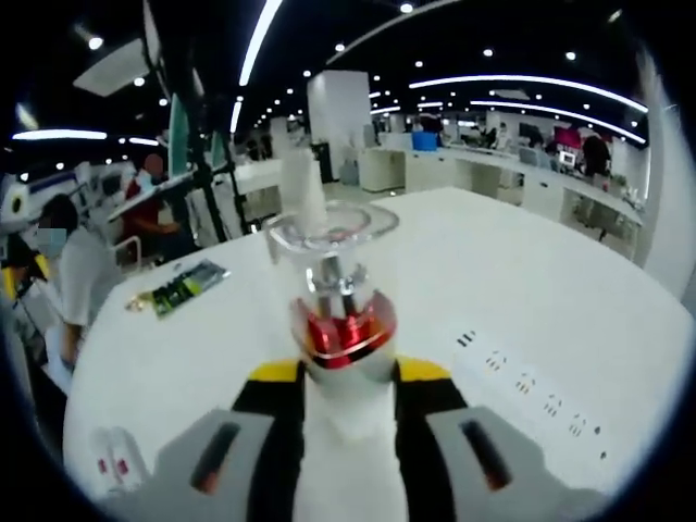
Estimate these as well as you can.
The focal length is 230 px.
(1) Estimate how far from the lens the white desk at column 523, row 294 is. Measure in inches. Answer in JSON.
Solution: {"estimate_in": 9.6}
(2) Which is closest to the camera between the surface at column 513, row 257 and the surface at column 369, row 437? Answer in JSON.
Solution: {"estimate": "surface at column 369, row 437"}
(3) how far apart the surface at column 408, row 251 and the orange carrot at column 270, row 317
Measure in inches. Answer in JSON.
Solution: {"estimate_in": null}
